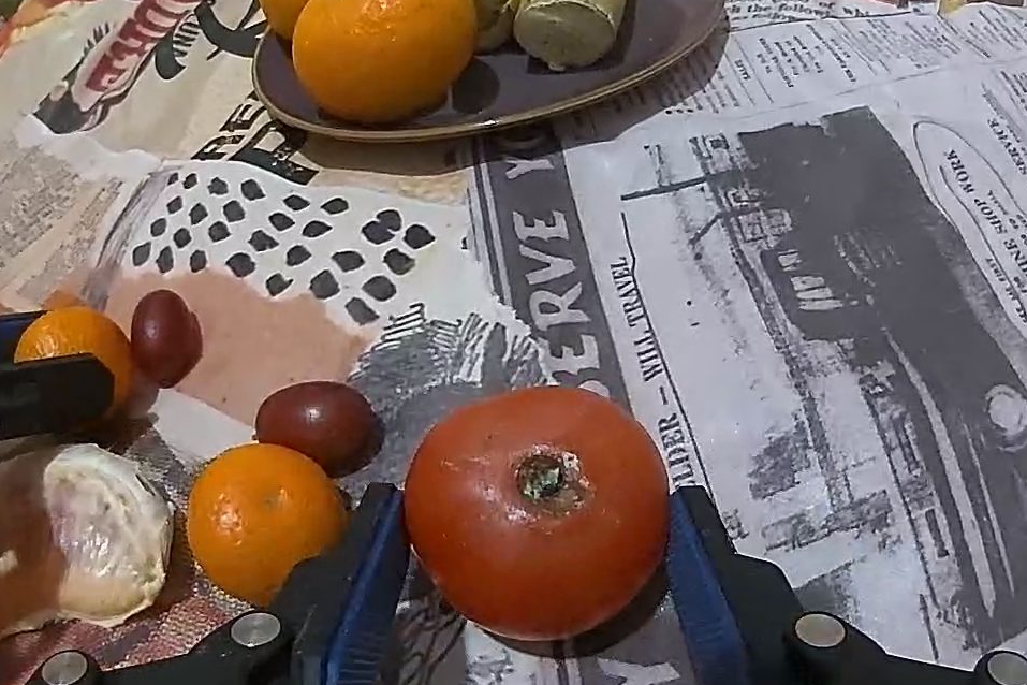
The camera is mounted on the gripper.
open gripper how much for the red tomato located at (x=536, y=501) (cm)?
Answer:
4.5 centimetres
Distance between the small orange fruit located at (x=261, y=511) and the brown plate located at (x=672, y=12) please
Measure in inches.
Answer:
8.6 inches
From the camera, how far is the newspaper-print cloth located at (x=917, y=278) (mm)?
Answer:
162 millimetres
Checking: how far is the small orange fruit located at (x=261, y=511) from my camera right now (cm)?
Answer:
11.9 centimetres
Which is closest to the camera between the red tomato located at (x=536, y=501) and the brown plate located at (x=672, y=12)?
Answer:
the red tomato
